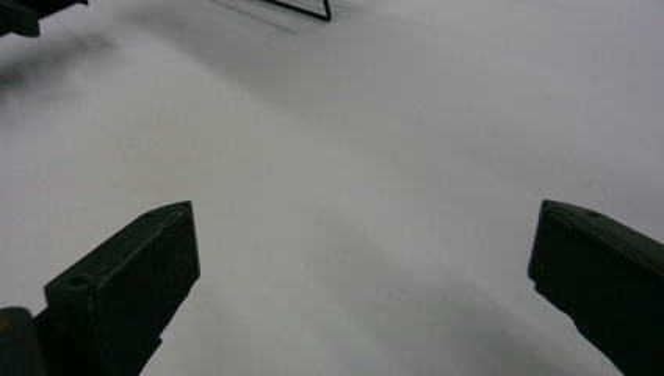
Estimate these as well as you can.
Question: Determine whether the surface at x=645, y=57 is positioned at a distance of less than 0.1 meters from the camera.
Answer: No.

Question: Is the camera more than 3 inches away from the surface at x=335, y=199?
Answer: Yes.

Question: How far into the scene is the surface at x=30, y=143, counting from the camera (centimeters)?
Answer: Roughly 26.7 centimeters.

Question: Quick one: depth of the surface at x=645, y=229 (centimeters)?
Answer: Roughly 13.0 centimeters.

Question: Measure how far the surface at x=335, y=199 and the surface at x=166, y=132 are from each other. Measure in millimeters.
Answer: Roughly 143 millimeters.

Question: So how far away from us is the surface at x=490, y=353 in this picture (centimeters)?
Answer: Roughly 11.6 centimeters.

